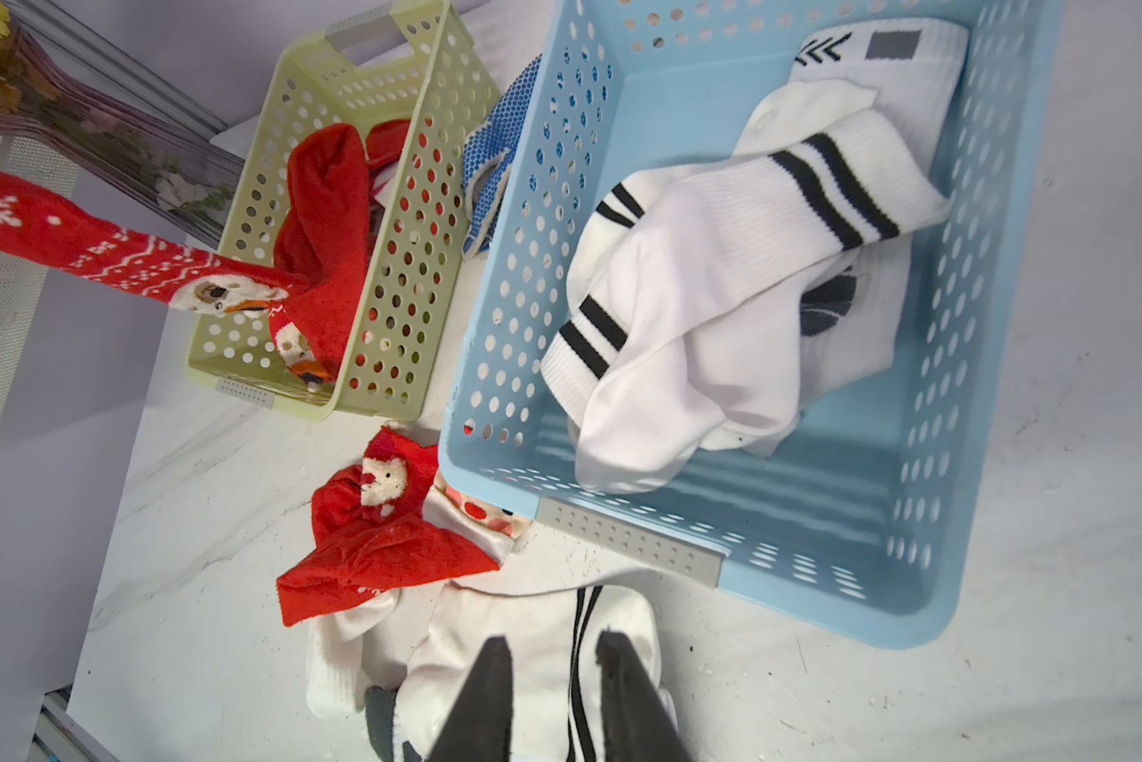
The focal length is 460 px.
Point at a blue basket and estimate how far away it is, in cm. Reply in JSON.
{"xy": [828, 531], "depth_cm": 22.2}
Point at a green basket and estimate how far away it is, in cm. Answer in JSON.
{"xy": [434, 89], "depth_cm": 31.7}
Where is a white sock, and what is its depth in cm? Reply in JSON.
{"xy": [556, 695], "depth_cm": 24.6}
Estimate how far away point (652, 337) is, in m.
0.214
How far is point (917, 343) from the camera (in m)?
0.214
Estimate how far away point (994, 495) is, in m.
0.198
